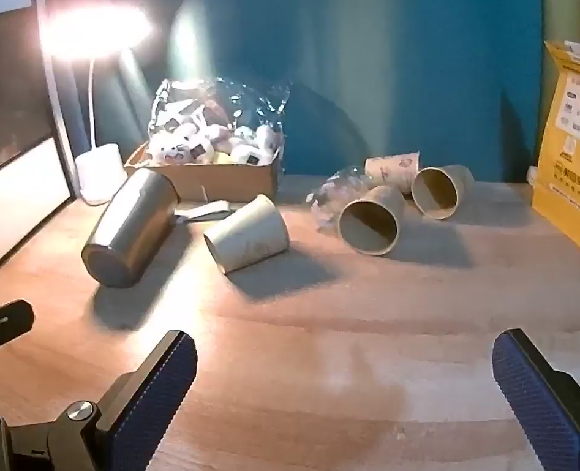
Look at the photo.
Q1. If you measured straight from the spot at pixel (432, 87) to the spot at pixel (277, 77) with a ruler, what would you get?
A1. 9.8 in

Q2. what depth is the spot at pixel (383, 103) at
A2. 22.2 in

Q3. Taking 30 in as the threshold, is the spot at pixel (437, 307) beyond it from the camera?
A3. no

